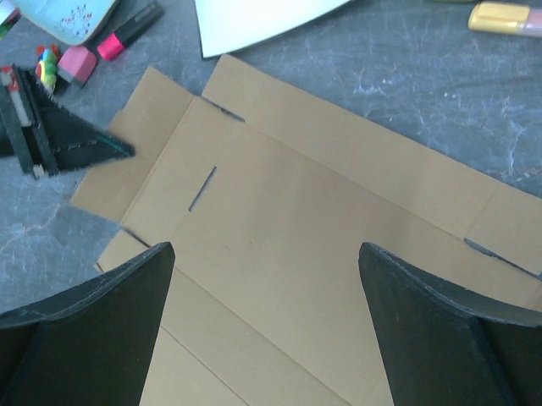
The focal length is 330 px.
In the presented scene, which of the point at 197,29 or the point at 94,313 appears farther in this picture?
the point at 197,29

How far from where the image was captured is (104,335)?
0.290ft

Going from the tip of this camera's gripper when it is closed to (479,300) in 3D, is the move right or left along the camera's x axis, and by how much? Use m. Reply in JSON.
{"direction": "right", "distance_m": 0.055}

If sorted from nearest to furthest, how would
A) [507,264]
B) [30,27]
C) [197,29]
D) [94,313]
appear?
[94,313] → [507,264] → [197,29] → [30,27]

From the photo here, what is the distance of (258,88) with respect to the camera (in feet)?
1.226

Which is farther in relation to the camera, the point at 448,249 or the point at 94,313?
the point at 448,249

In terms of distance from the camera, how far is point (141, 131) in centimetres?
37.1

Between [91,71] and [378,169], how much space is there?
0.417m

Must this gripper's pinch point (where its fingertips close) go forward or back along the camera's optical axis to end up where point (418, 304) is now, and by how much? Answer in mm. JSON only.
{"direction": "back", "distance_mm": 58}

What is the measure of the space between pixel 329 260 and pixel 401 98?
177mm

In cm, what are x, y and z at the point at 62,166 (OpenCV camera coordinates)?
(-20.5, -3.7, 32.5)

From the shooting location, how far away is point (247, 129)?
37.7 centimetres

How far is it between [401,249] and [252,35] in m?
0.284

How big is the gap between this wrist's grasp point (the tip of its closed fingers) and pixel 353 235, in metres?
0.193

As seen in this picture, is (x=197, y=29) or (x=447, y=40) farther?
(x=197, y=29)

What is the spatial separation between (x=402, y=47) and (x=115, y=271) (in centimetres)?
35.0

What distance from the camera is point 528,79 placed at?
0.299 metres

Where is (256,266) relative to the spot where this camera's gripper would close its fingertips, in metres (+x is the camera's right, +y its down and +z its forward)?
(-0.012, 0.044, 0.197)

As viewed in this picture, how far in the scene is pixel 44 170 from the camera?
1.012 feet

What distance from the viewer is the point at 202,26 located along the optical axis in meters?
0.399

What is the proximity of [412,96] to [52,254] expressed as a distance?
0.476 metres

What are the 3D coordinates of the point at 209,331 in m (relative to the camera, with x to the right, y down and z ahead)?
(-0.063, 0.135, 0.349)

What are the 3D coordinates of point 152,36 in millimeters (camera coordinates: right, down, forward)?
(-158, -227, 446)

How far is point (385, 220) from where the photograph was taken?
0.316m

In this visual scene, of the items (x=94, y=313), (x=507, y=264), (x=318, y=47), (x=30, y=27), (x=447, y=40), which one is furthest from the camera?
(x=30, y=27)

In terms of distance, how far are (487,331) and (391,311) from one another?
0.049m

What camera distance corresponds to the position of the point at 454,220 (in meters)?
0.298
